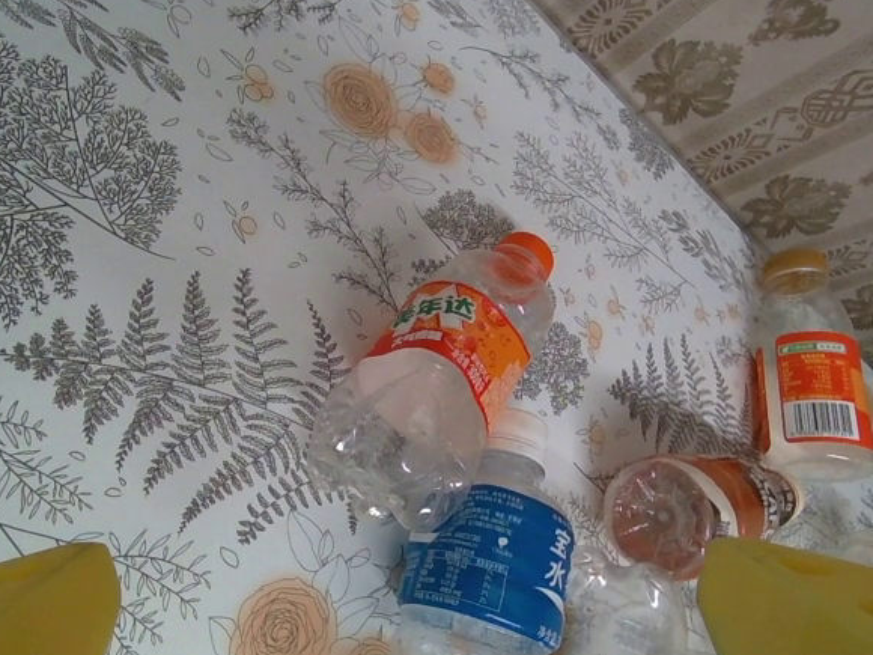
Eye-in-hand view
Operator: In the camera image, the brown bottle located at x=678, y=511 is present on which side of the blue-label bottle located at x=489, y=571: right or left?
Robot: right
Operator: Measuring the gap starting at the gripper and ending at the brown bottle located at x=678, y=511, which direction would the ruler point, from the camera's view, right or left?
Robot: right
